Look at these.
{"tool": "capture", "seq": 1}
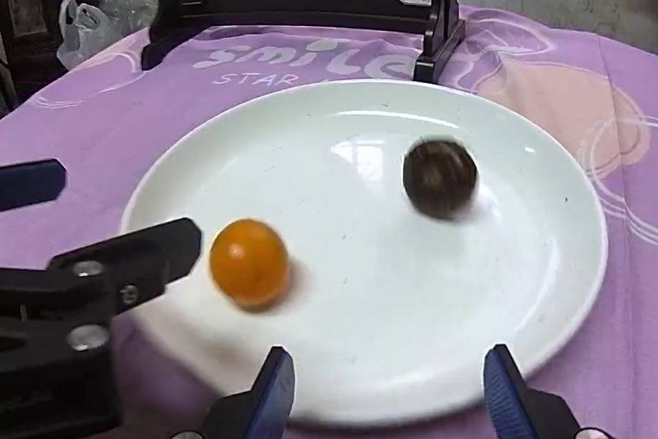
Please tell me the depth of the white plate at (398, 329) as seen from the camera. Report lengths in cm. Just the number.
19
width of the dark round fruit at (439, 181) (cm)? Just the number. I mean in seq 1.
4
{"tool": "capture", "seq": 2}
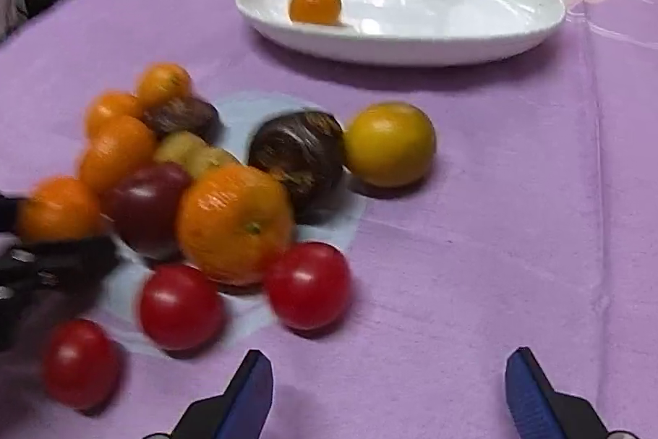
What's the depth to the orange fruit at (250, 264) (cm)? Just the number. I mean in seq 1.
19
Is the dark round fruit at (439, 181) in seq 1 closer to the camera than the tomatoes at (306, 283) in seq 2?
No.
